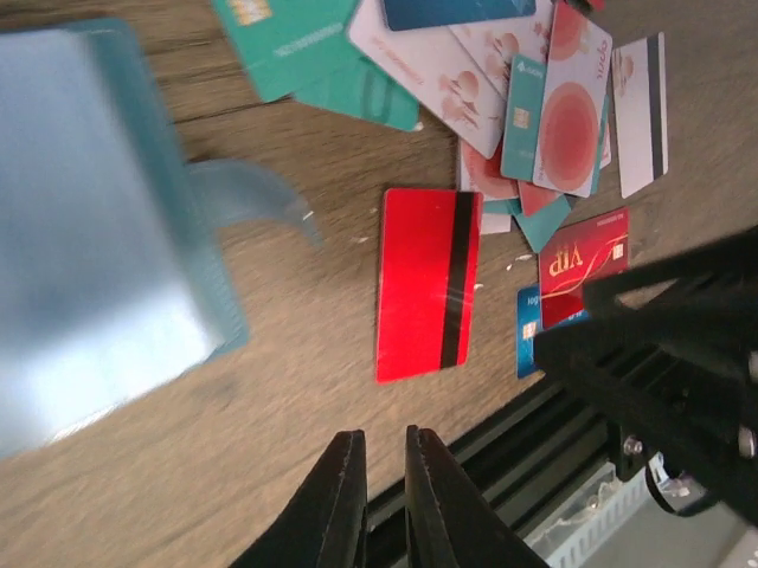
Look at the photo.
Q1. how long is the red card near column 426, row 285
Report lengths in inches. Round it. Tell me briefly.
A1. close to 3 inches

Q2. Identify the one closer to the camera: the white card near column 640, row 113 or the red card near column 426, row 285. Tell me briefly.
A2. Closer: the red card

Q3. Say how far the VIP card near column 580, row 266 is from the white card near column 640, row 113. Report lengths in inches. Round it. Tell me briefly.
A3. 4 inches

